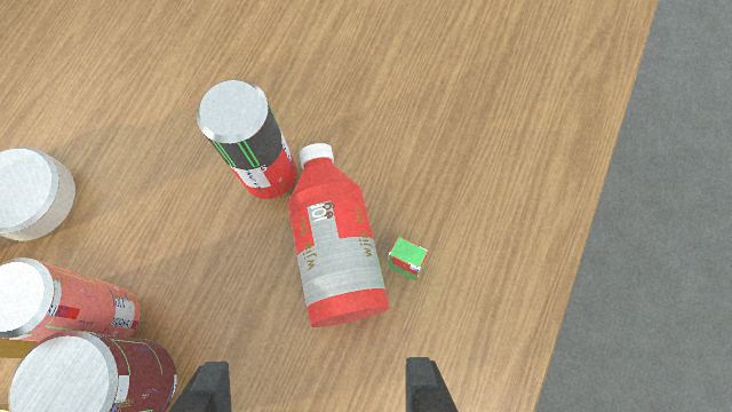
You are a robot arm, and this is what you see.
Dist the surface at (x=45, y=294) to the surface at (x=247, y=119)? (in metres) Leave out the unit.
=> 0.176
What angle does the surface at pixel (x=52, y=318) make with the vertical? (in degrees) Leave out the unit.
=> 0
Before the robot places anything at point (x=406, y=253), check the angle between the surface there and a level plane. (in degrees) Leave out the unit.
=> 0
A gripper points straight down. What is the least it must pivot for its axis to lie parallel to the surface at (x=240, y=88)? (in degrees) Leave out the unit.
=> 89
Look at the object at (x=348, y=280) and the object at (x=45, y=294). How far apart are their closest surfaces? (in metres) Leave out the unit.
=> 0.150
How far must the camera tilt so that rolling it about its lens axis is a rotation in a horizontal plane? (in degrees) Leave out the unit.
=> 18
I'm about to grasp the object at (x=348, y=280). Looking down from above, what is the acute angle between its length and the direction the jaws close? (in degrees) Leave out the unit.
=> 78
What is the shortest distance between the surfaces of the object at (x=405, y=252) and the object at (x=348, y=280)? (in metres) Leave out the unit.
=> 0.008
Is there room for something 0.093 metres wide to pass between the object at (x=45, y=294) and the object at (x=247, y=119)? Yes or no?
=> Yes.
